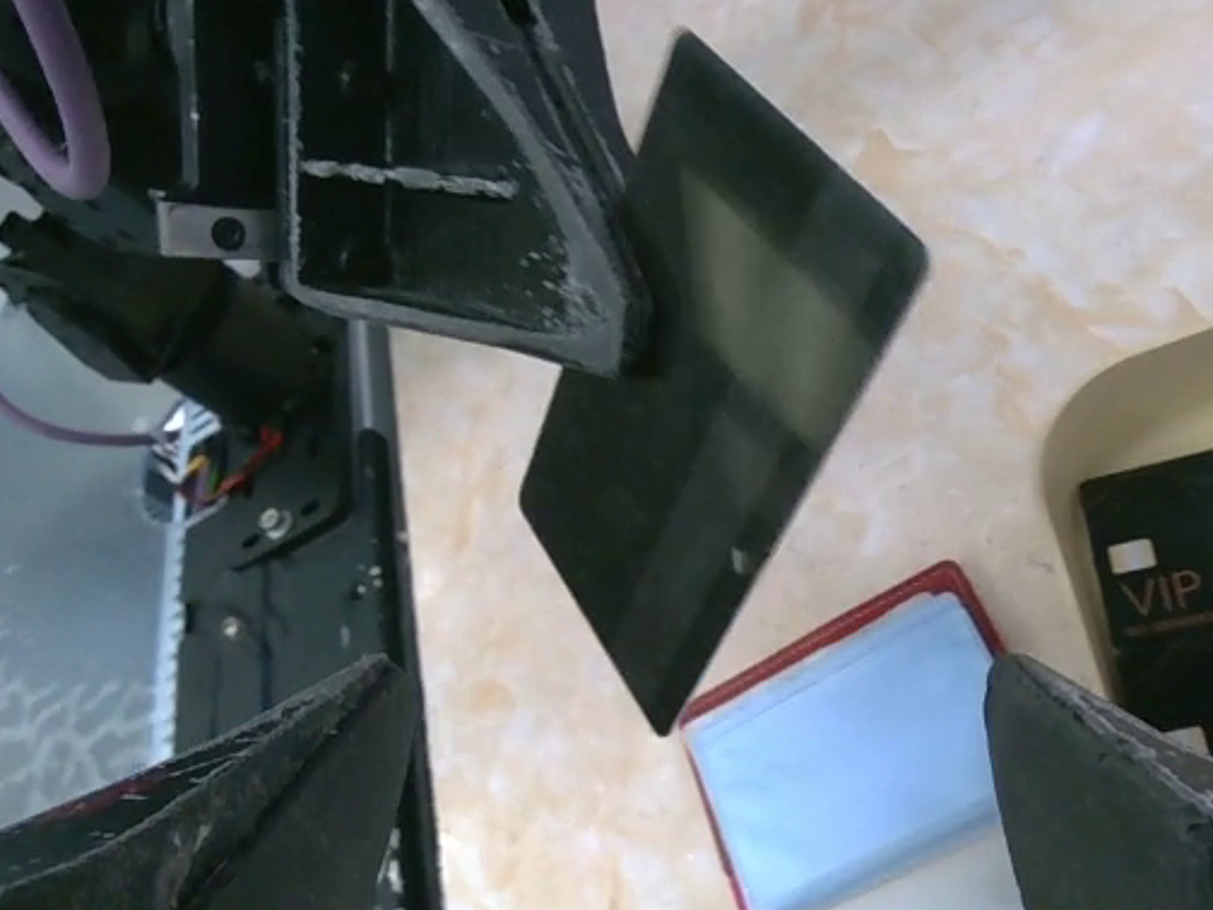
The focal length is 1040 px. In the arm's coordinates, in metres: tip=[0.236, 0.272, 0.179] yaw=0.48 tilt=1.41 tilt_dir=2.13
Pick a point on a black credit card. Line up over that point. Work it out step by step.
Black credit card: pixel (677, 453)
Spot straight below the gripper: (697, 678)
Gap right in the picture ~ 0.007 m
Gap up in the picture ~ 0.024 m
Picture right, in the arm's axes = (cos(yaw), sin(yaw)) = (cos(0.48), sin(0.48)) = (0.887, 0.462)
Picture up, in the arm's axes = (-sin(yaw), cos(yaw)) = (-0.462, 0.887)
Move = gap right * picture right + gap up * picture up = 0.007 * (0.887, 0.462) + 0.024 * (-0.462, 0.887) = (-0.005, 0.025) m
New position = tip + move = (0.236, 0.272) + (-0.005, 0.025) = (0.231, 0.297) m
Distance to move = sqrt((-0.005)**2 + 0.025**2) = 0.025 m
Lined up to begin with (within 0.02 m)? 0.025 >= 0.02, so no
